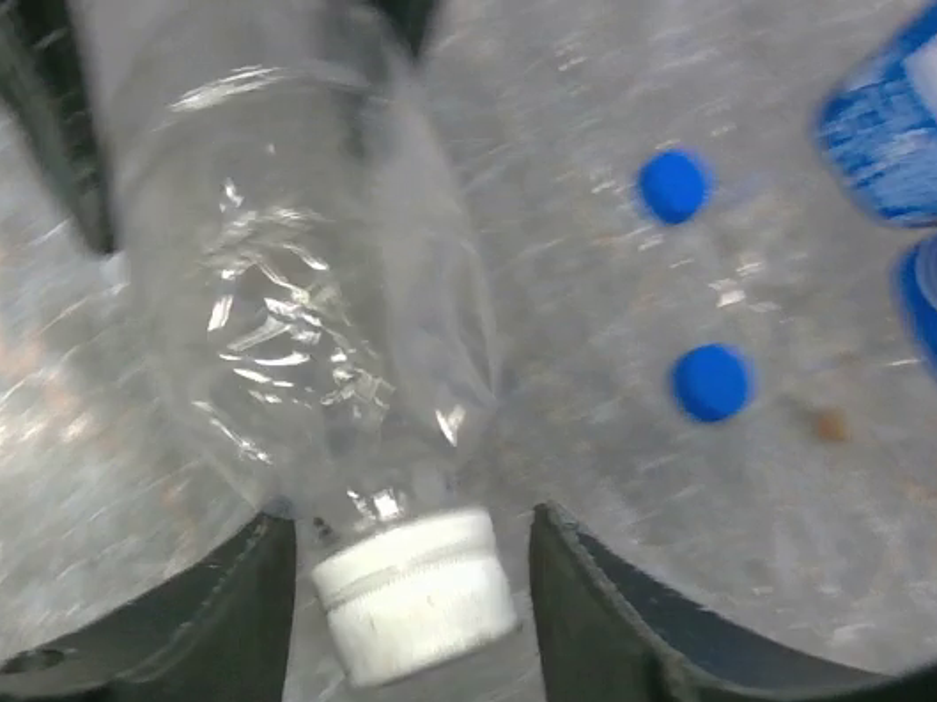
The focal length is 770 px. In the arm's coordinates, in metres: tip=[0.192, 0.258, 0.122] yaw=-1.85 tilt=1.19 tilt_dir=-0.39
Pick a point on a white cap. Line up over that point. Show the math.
White cap: at (411, 589)
Where the gripper would land: (324, 571)
Offset right in the image ~ -0.007 m, ignoring height (the point only appears right of the landing spot because of the viewpoint)
Offset up in the image ~ -0.016 m
Image right, in the arm's axes = (cos(yaw), sin(yaw)) = (cos(-1.85), sin(-1.85)) = (-0.276, -0.961)
Image up, in the arm's axes = (-sin(yaw), cos(yaw)) = (0.961, -0.276)
Move = offset right * image right + offset up * image up = -0.007 * (-0.276, -0.961) + (-0.016) * (0.961, -0.276) = (-0.013, 0.011) m
Goal = tip + move = (0.192, 0.258) + (-0.013, 0.011) = (0.179, 0.269) m
Distance to move = sqrt((-0.013)**2 + 0.011**2) = 0.017 m
Lined up before moving (within 0.02 m)? 0.017 < 0.02, so yes
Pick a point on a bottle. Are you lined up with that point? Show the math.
Bottle: at (333, 389)
Where the gripper would land: (324, 571)
Offset right in the image ~ -0.021 m
Offset up in the image ~ 0.015 m
Image right, in the arm's axes = (cos(yaw), sin(yaw)) = (cos(-1.85), sin(-1.85)) = (-0.276, -0.961)
Image up, in the arm's axes = (-sin(yaw), cos(yaw)) = (0.961, -0.276)
Move = offset right * image right + offset up * image up = -0.021 * (-0.276, -0.961) + 0.015 * (0.961, -0.276) = (0.020, 0.016) m
Goal = tip + move = (0.192, 0.258) + (0.020, 0.016) = (0.212, 0.274) m
Distance to move = sqrt(0.020**2 + 0.016**2) = 0.026 m
Lined up (within 0.02 m)? 0.026 >= 0.02, so no
